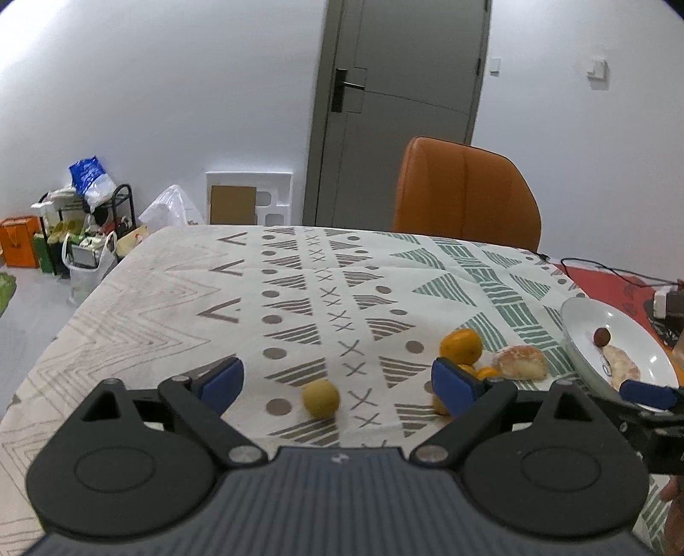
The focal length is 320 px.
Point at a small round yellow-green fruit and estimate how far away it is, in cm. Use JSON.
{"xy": [321, 399], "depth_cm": 20.4}
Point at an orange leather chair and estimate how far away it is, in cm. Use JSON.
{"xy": [466, 195], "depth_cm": 77.1}
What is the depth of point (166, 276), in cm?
32.9
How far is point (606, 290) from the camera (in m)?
0.479
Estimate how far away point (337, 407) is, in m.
0.209
